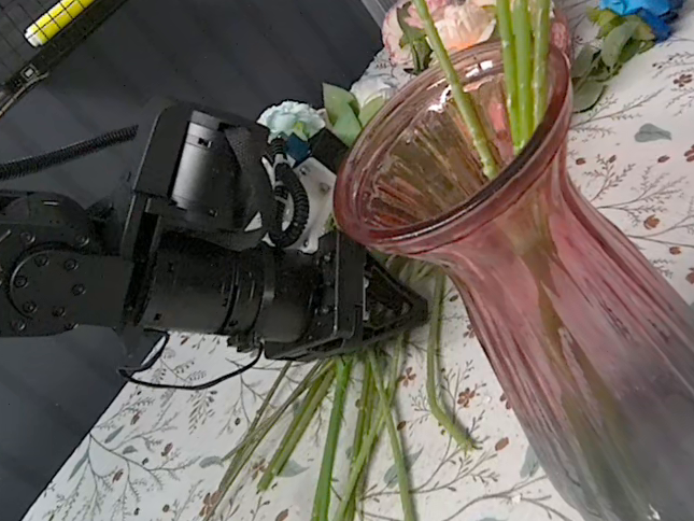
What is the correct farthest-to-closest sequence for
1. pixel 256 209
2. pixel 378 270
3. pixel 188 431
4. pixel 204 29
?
pixel 204 29, pixel 188 431, pixel 378 270, pixel 256 209

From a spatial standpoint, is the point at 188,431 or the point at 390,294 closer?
the point at 390,294

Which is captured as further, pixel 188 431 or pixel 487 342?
pixel 188 431

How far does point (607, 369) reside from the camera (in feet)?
0.92

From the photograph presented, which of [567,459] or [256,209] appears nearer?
[567,459]

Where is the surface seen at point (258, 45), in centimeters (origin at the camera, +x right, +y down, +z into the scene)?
(-10.6, -25.2, 89.2)

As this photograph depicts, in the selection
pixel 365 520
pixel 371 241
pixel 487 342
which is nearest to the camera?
pixel 371 241

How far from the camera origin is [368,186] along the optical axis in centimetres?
28.3

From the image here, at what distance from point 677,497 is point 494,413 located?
0.15 meters

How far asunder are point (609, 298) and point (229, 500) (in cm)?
37.8

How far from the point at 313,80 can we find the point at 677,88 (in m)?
0.52

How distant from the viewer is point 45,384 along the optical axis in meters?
0.81

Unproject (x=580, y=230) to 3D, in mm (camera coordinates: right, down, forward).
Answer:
(88, -11, 263)

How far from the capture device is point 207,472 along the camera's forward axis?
1.987 feet

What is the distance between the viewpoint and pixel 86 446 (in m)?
0.76

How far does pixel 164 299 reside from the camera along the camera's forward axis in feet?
1.40

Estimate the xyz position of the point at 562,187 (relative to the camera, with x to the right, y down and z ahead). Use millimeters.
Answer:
(76, -24, 247)

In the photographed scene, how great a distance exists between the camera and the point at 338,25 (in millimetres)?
952

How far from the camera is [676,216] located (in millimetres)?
447

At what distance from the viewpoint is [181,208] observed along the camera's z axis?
1.374 feet

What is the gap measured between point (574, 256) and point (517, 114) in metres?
0.06

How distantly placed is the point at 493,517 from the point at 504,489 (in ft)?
0.05

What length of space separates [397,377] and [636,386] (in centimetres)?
25.9
